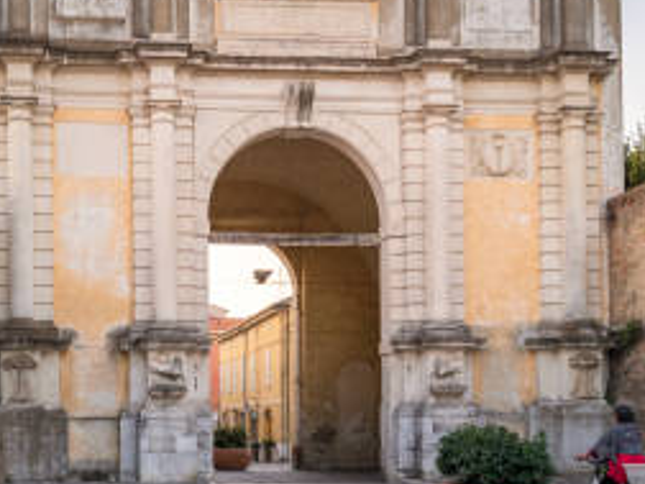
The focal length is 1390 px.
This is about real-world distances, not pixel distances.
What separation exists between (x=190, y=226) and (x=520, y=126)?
6.16 meters

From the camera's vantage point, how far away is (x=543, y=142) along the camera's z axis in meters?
24.8

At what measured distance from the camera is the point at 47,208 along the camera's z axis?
23651 mm

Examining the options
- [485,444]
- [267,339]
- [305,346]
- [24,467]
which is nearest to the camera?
[485,444]

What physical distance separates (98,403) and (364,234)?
6397 millimetres

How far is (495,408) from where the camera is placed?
2421 centimetres

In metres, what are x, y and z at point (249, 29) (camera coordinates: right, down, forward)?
(-1.28, -3.73, 24.40)

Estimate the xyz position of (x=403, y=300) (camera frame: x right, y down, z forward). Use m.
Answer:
(1.42, 1.03, 24.47)

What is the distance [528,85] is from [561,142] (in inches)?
46.7

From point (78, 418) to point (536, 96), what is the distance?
9756 millimetres

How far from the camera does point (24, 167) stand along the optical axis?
2352 cm

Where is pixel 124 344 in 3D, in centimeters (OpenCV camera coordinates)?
(-330, 170, 2342)

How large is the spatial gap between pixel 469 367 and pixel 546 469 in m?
11.2

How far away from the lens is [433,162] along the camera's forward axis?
79.8 feet

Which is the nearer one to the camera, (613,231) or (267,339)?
(613,231)

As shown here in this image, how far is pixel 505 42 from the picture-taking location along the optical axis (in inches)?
977

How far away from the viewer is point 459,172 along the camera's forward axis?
80.5 ft

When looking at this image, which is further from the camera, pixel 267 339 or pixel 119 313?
pixel 267 339

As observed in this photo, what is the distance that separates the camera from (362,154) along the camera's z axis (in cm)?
2469

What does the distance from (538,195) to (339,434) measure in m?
8.75

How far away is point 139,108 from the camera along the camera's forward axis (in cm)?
2388

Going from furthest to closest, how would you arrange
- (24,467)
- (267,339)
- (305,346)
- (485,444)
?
(267,339) > (305,346) > (24,467) > (485,444)
